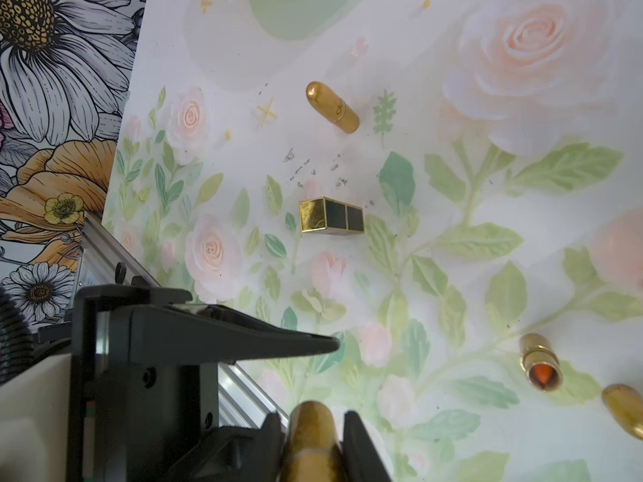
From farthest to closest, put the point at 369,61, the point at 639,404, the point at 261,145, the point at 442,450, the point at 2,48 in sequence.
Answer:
the point at 2,48 > the point at 261,145 > the point at 369,61 > the point at 442,450 > the point at 639,404

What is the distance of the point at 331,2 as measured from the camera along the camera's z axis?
1.025ft

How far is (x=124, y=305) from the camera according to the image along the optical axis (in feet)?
0.389

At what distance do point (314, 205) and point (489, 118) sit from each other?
15.0 centimetres

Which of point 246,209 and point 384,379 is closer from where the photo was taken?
point 384,379

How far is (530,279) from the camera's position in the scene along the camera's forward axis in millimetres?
225

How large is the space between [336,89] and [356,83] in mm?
23

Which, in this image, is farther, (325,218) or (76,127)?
(76,127)

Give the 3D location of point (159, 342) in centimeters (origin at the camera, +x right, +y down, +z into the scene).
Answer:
(-6.1, 3.6, 10.9)

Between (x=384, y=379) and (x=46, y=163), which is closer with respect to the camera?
(x=384, y=379)

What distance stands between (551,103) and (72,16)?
62.9 centimetres

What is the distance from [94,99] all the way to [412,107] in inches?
21.46

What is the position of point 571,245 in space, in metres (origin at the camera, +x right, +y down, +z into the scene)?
(0.173, 0.003, 0.214)

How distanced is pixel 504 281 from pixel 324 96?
192 millimetres

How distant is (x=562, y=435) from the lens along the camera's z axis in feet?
0.700

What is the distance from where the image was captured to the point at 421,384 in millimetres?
260

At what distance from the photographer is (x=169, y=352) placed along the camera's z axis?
11.0 cm

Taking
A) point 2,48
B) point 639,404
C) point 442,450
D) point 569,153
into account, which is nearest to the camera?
point 639,404

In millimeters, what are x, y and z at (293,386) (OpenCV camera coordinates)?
(-32, 151, 326)

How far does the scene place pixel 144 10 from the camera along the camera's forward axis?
19.01 inches

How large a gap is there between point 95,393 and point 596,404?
292 mm

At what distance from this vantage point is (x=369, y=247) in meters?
0.286

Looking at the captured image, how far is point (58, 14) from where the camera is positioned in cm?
44.0
